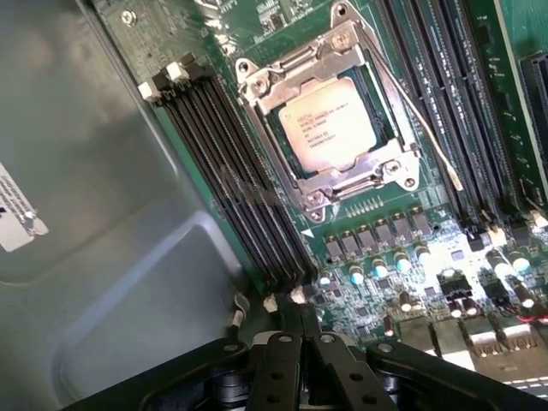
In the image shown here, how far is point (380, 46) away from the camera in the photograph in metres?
0.163

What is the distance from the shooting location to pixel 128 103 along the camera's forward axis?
0.191 metres

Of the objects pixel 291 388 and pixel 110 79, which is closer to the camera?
pixel 291 388

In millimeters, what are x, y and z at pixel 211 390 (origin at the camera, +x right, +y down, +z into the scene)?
(-17, 51, 93)

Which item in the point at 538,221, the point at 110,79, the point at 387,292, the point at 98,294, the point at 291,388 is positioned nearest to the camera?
the point at 291,388

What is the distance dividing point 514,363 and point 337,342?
0.496 feet

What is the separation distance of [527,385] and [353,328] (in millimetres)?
99

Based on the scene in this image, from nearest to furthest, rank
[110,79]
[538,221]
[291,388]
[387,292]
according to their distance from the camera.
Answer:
[291,388] → [538,221] → [110,79] → [387,292]

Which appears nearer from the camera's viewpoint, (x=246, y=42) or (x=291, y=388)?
(x=291, y=388)

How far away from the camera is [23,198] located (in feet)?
0.391

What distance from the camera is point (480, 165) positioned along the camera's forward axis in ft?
0.568

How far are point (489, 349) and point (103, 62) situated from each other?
0.277m

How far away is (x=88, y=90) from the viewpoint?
0.167 metres

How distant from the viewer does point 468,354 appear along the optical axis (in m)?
0.191

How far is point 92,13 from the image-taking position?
18.6 cm

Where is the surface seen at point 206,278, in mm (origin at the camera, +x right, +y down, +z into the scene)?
(-40, 42, 203)

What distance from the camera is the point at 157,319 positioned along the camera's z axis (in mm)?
155

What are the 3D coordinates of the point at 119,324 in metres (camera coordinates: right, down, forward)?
(-0.062, 0.046, 0.134)

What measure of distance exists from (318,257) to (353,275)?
0.025 m

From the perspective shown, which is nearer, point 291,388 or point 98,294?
point 291,388

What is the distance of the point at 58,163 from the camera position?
0.137m

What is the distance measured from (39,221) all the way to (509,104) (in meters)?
0.195
